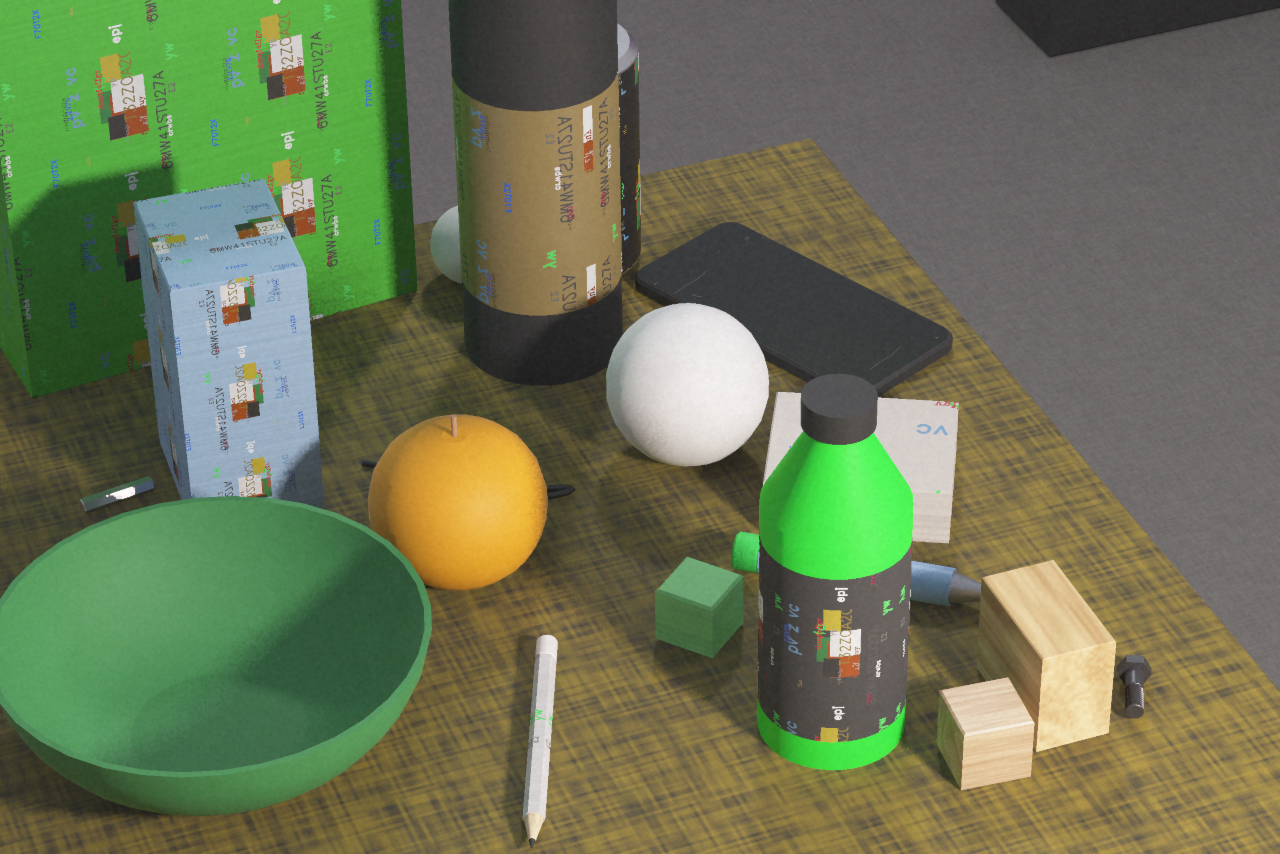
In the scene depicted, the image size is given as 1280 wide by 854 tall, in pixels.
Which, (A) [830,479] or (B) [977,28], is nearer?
(A) [830,479]

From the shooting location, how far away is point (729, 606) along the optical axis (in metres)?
1.53

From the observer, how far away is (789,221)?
181.8 centimetres

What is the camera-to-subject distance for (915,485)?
1587mm

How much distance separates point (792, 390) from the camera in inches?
66.82

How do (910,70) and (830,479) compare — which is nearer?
(830,479)

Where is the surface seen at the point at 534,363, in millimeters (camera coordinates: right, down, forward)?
(-50, -30, 1695)

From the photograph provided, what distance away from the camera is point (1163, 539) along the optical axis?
268.8 cm

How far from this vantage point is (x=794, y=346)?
5.618 ft

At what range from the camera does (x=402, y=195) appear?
1.73 meters

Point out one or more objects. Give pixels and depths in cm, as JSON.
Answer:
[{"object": "bolt", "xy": [1134, 683], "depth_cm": 150.4}, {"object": "block", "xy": [699, 607], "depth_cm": 152.2}]

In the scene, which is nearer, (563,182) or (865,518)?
(865,518)

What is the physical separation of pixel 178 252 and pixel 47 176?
0.368 ft

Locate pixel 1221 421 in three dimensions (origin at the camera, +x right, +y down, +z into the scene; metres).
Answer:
(0.453, -0.004, 2.810)

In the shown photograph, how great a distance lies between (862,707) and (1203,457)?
1.36 metres

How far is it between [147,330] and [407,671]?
0.807 feet

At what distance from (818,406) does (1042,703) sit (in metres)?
0.17

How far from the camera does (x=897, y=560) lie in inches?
56.21
